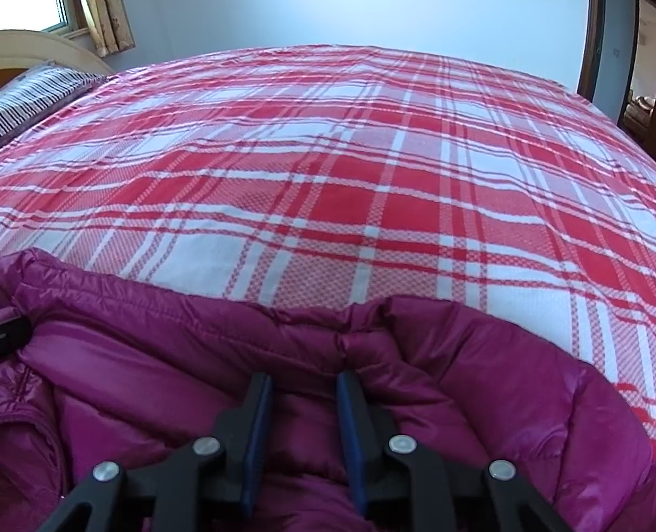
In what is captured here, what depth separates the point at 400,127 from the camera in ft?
0.917

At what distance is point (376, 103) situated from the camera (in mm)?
338

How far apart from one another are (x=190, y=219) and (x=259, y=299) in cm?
8.2

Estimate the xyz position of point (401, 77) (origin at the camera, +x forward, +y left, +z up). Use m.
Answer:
(0.463, -0.121, 0.303)

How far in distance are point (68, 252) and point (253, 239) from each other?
13.5 cm

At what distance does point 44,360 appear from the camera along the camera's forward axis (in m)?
0.108

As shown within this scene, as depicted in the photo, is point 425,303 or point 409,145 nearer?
point 425,303

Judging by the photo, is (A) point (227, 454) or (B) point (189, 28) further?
(B) point (189, 28)

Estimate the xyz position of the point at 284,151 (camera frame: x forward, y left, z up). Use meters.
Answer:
(0.247, 0.032, 0.089)

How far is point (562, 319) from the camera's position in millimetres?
127

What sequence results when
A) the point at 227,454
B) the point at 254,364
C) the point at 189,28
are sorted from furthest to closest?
the point at 189,28 > the point at 254,364 > the point at 227,454

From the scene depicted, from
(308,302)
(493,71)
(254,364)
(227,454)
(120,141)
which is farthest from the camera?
(493,71)

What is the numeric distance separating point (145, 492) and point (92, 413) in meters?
0.065

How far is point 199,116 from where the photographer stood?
1.106 feet

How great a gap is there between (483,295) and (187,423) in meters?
0.132

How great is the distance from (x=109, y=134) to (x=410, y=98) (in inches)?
15.29

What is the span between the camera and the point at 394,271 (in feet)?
0.505

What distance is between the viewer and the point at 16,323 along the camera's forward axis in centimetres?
11.7

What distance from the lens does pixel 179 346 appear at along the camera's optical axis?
0.381 feet

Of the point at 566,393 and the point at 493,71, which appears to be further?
the point at 493,71

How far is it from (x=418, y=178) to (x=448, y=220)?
0.164ft

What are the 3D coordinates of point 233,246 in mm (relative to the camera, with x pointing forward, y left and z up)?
(170, 50, 11)

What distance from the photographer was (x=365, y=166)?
22.5 cm
